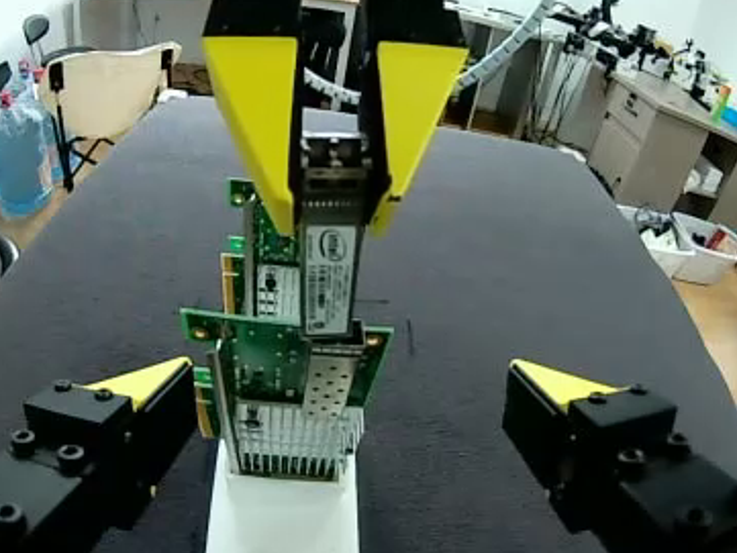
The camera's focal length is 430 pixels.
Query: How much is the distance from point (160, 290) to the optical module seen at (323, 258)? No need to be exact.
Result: 0.25 meters.
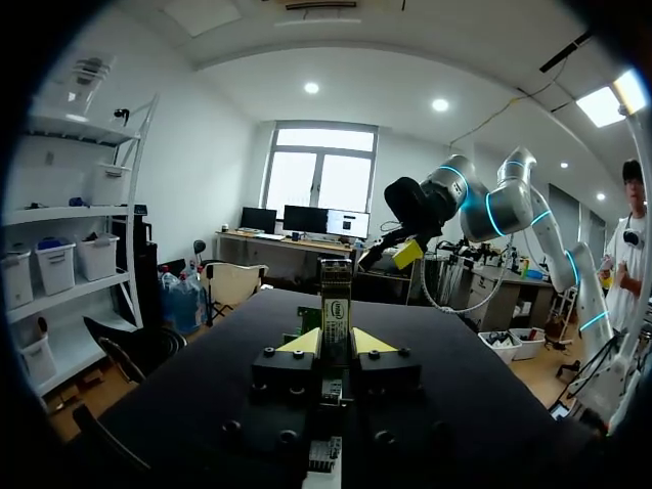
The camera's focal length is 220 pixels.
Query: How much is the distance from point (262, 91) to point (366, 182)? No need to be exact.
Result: 1.98 meters.
